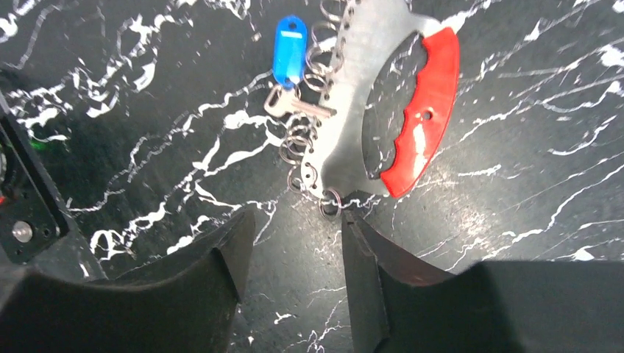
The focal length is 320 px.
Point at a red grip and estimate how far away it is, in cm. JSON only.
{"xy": [416, 143], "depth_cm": 22.1}
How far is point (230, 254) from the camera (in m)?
0.102
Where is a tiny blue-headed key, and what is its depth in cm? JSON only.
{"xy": [291, 34], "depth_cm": 22.5}
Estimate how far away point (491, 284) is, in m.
0.033
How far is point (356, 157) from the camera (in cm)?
23.1
